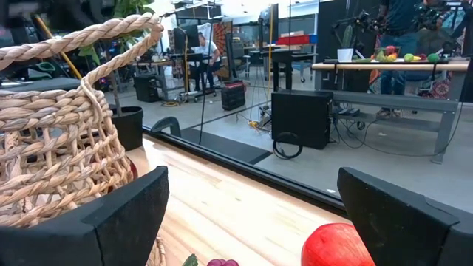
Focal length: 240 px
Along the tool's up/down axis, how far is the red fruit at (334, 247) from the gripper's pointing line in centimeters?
Down 12.1 centimeters.
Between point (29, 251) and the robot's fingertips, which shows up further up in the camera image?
The robot's fingertips.
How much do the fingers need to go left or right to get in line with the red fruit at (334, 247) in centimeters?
Right 8.2 centimeters.
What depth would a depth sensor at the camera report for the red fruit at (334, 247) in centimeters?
22.1 centimeters.
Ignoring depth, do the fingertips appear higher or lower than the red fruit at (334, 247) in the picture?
Higher.
